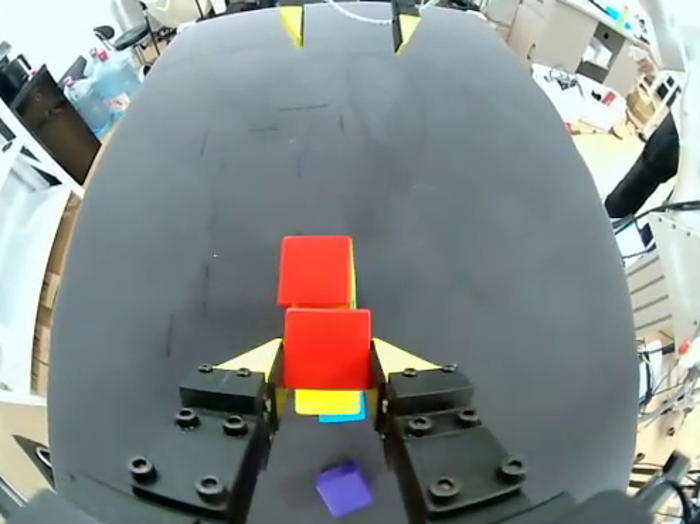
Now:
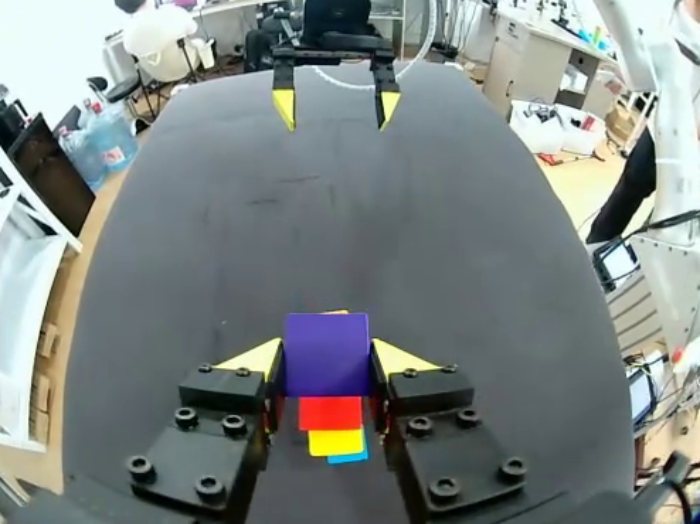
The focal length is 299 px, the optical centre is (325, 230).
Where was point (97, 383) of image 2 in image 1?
[81, 325]
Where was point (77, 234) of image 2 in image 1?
[81, 182]
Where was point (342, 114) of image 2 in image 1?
[355, 47]
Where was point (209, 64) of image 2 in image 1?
[220, 10]
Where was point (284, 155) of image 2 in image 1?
[291, 84]
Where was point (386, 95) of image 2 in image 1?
[404, 18]
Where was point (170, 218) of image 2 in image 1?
[167, 148]
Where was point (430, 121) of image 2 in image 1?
[449, 61]
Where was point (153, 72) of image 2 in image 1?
[162, 19]
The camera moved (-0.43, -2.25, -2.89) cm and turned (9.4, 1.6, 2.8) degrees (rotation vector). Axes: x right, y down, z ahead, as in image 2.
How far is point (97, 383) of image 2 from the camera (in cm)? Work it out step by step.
In image 1: (81, 325)
Lens distortion: too large to triangulate
Depth ~ 22.8 cm
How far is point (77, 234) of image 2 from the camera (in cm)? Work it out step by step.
In image 1: (81, 182)
Lens distortion: too large to triangulate
Depth ~ 132.1 cm
